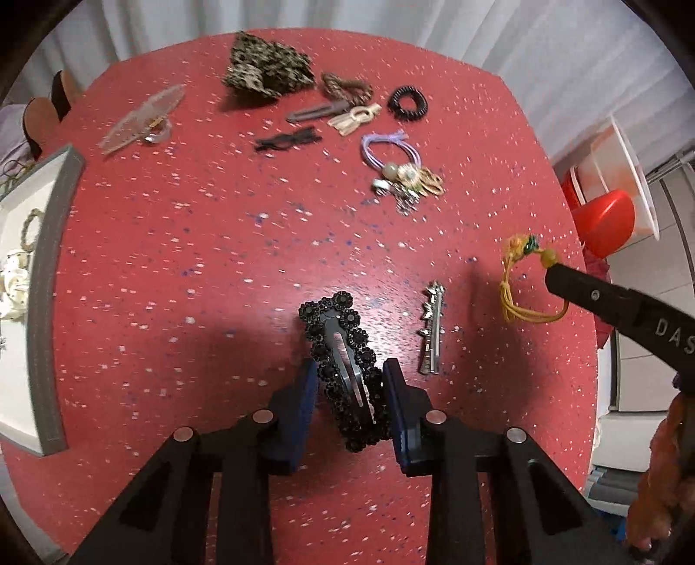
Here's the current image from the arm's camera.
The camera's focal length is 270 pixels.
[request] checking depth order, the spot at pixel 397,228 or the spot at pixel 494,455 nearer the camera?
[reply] The spot at pixel 494,455.
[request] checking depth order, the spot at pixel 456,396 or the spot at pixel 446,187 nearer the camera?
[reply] The spot at pixel 456,396.
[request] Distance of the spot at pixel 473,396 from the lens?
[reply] 6.7 inches.
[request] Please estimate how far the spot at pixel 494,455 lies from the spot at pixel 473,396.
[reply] 4.7 inches.
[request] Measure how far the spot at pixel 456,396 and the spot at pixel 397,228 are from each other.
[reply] 4.9 inches.
